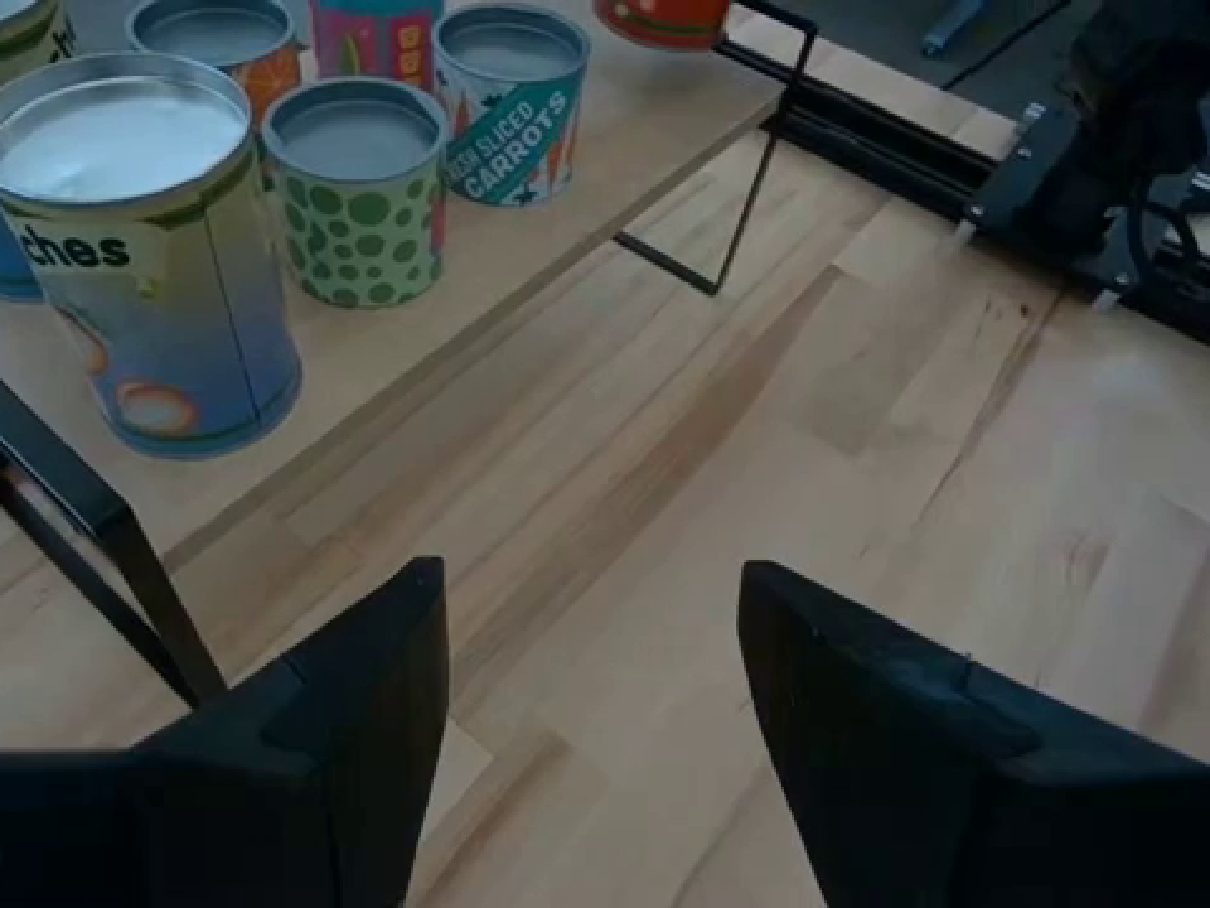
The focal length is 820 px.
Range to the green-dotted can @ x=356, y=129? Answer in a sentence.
Measured from the camera, the green-dotted can @ x=356, y=129 is 28.5 cm away.
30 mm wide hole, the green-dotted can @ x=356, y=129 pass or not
No
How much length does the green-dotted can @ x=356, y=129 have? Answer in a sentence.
At its longest, the green-dotted can @ x=356, y=129 measures roughly 8.1 cm.
